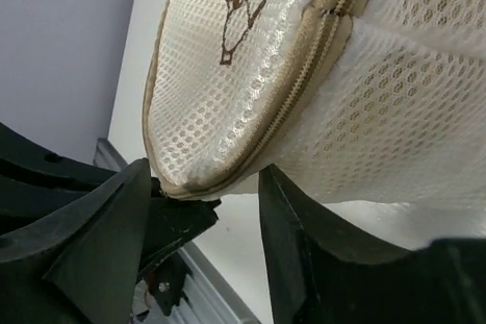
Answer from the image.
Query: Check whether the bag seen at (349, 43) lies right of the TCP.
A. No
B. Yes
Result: B
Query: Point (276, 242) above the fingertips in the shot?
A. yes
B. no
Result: B
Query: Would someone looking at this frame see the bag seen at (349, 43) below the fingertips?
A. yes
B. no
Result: B
